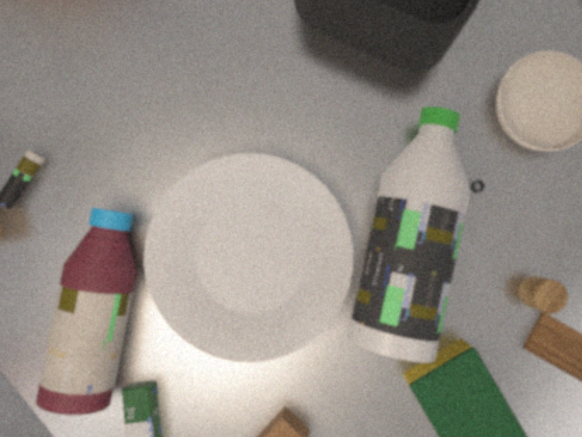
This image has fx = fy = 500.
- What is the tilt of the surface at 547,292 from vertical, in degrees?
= 90
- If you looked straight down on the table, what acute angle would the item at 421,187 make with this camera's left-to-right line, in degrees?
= 77
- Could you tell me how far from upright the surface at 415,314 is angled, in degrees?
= 79
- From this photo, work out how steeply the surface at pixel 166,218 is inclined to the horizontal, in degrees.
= 26
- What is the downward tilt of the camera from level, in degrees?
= 86
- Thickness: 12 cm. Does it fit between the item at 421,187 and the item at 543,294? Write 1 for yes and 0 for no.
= 0
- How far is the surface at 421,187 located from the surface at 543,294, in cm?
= 13
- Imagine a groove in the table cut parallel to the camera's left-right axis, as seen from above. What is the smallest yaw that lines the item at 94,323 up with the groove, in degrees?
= 80
